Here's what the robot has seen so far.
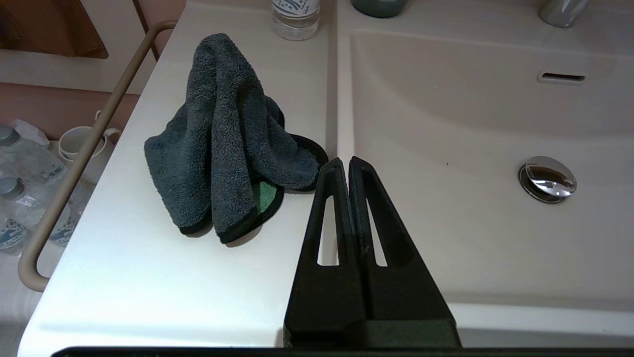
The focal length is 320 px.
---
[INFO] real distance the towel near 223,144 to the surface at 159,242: 4.2 inches
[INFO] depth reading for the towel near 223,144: 9.2 inches
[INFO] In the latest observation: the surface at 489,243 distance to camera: 12.7 inches
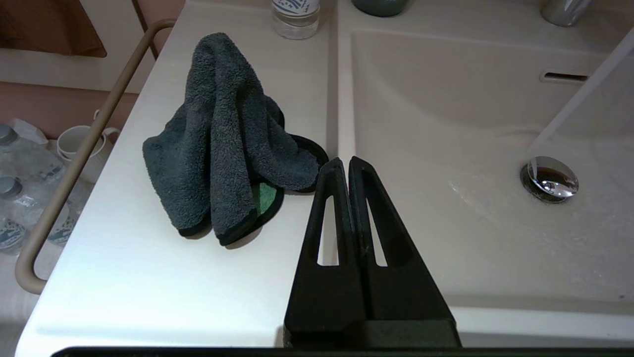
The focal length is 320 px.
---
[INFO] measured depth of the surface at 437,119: 17.3 inches
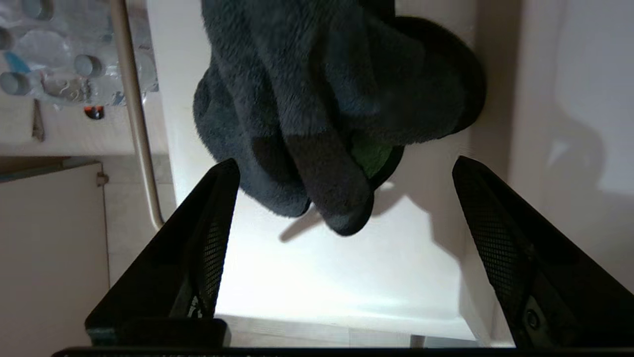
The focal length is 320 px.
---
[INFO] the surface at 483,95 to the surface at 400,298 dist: 5.7 inches
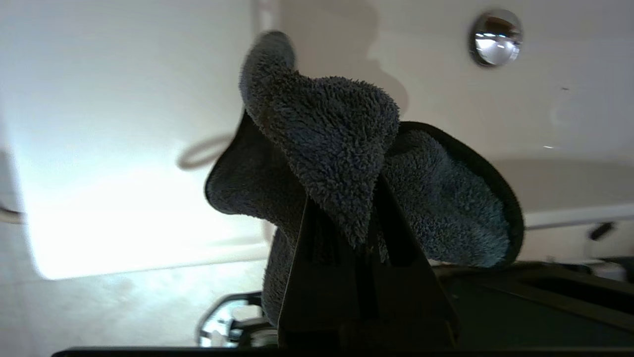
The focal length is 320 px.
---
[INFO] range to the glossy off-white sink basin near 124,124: 11.6 inches
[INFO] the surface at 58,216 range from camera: 11.6 inches
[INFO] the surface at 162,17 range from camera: 11.3 inches
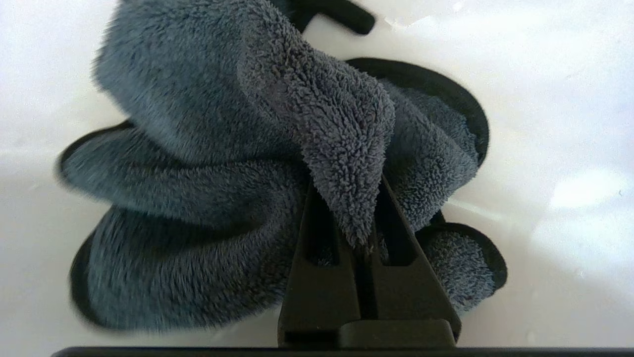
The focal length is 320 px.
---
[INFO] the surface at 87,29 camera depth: 5.5 inches
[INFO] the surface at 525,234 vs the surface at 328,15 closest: the surface at 328,15
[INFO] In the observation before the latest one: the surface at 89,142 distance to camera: 11.5 inches
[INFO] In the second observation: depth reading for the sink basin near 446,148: 16.1 inches
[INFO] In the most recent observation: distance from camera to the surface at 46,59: 5.6 inches
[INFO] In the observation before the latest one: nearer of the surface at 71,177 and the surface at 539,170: the surface at 71,177
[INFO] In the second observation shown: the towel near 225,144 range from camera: 9.1 inches
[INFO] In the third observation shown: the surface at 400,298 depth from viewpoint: 9.0 inches
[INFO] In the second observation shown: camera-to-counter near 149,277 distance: 9.8 inches
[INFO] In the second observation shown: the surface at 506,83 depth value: 16.6 inches
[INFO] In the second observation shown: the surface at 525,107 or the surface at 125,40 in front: the surface at 525,107
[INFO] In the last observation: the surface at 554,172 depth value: 6.7 inches
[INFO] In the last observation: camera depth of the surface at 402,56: 6.2 inches
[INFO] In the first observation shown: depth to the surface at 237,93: 9.4 inches
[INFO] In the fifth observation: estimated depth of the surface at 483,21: 5.7 inches
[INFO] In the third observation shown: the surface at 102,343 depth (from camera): 2.4 inches
